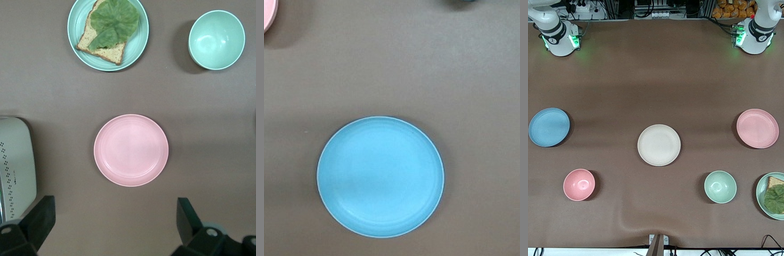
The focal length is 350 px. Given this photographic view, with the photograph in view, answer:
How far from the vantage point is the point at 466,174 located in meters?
0.557

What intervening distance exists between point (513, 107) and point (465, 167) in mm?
119

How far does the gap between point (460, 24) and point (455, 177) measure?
236mm

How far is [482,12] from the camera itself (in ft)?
1.705

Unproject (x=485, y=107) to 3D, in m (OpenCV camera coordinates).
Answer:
(0.146, -0.030, 0.540)

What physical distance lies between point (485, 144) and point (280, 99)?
0.334m

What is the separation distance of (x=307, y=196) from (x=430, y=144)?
8.82 inches

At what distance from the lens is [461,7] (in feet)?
1.707

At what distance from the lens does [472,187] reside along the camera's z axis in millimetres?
560

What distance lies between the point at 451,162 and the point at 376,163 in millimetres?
123

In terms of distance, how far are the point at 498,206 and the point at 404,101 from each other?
0.771 feet

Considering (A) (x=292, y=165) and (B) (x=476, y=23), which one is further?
(A) (x=292, y=165)

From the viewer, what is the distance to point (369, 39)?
534 millimetres

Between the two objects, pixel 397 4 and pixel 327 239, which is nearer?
pixel 397 4

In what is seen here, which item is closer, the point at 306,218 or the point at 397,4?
the point at 397,4

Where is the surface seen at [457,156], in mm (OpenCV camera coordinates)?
(106, 47, 553)

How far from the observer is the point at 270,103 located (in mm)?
556

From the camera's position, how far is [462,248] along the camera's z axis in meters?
0.575

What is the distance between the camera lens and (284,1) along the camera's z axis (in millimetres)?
532

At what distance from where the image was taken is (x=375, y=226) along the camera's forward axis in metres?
0.567

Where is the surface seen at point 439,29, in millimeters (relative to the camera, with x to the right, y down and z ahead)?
(71, -145, 527)
